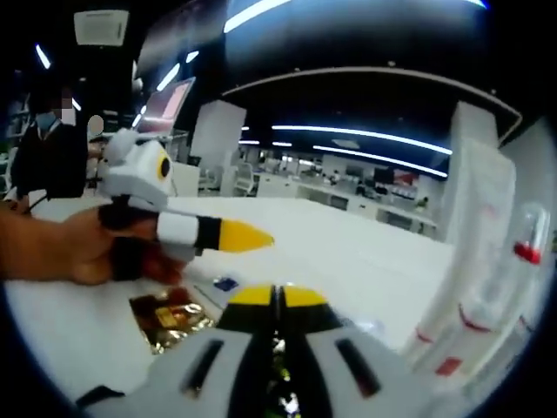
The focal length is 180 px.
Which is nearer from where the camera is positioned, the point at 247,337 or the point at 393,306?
the point at 247,337

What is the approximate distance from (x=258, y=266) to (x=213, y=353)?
196 millimetres

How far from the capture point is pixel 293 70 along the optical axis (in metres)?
2.545

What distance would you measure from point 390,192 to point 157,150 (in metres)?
5.246

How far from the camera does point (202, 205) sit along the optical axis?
1.608 ft

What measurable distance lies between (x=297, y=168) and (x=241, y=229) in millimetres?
5630

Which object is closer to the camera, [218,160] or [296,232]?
[296,232]

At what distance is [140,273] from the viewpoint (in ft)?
0.457

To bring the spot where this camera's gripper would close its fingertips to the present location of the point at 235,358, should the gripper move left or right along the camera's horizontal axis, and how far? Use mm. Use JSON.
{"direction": "left", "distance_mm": 25}

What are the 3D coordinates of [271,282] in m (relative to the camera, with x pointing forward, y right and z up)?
(0.206, -0.007, -0.092)

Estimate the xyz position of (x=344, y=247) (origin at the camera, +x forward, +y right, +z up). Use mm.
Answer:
(370, 144, -90)

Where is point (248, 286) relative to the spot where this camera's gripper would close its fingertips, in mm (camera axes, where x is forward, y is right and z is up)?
(61, -44, -34)

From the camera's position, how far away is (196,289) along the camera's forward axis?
0.521 ft

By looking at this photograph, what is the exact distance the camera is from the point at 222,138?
456.2 centimetres

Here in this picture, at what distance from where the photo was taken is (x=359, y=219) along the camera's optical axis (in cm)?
79.0

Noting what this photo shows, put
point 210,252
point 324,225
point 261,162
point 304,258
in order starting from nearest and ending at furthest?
point 210,252 < point 304,258 < point 324,225 < point 261,162

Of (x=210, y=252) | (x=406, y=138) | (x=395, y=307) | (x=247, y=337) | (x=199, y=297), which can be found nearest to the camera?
(x=247, y=337)

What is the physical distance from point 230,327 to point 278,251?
0.795 ft

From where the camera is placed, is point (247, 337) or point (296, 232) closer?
point (247, 337)

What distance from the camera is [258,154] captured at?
5560 millimetres

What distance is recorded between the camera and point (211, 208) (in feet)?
1.547

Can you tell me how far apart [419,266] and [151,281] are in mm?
498

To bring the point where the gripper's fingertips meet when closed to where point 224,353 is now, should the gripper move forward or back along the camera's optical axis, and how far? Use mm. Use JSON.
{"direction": "back", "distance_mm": 84}

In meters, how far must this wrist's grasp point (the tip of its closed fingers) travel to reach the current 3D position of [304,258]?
0.169

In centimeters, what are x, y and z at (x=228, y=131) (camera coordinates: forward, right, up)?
(462.5, -136.0, 207.6)

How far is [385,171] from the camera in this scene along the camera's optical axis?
4.345m

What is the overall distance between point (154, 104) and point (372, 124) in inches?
176.96
